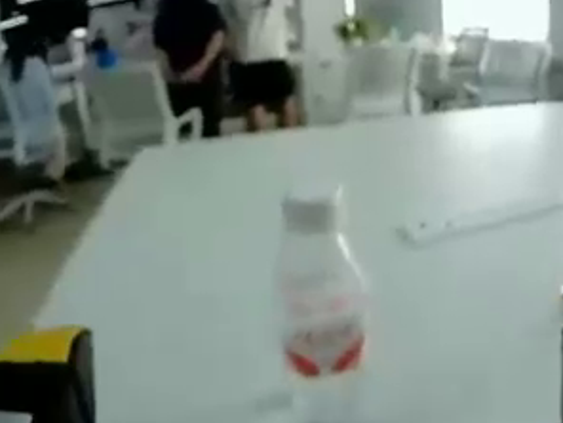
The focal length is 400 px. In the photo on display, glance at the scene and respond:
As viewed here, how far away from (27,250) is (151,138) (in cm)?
103.2

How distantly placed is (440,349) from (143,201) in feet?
1.744

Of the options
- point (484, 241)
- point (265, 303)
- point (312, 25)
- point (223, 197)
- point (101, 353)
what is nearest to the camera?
point (101, 353)

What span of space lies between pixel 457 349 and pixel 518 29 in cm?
340.4

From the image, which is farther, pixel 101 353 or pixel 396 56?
pixel 396 56

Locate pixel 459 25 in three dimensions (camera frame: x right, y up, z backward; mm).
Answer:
(1796, 1866, -3504)

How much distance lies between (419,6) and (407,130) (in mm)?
4155

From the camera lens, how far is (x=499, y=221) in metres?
0.474

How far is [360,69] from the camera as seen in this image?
6.867 feet

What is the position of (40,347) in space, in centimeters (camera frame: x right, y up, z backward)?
(-6.3, -3.7, -8.8)

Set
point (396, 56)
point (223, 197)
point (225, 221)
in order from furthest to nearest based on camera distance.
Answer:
point (396, 56) → point (223, 197) → point (225, 221)

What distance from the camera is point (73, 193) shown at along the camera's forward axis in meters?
2.819

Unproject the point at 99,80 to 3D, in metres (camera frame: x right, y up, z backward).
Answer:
(-1.093, 0.731, -2.129)

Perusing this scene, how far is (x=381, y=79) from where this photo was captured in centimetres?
214.0

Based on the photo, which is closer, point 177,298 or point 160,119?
point 177,298

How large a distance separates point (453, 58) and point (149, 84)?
2.177 metres

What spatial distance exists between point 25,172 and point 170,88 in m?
1.156

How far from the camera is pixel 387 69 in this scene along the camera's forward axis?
2114mm

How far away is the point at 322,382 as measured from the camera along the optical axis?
0.755 ft

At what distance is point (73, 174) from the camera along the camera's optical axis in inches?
118.46

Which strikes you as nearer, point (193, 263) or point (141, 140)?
point (193, 263)

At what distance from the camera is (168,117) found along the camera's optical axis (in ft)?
6.700

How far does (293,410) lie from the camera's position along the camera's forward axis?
0.896 ft
